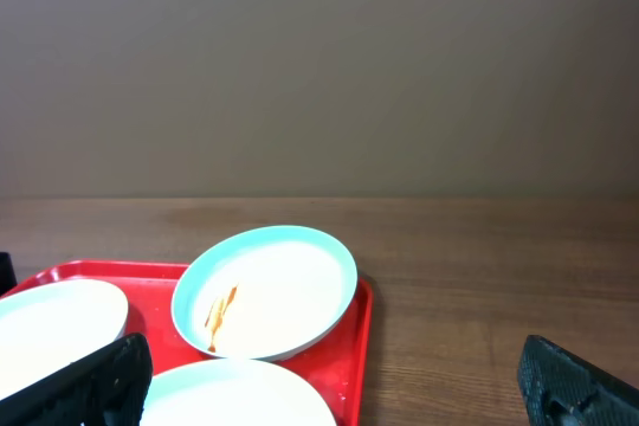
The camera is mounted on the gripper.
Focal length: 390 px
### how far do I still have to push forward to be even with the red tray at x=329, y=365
6.5 inches.

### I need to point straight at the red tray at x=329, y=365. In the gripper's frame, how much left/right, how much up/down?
Left: 0.2 inches, down: 7.0 inches.

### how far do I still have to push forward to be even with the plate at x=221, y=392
5.3 inches.

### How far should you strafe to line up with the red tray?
Left: 0.2 inches.

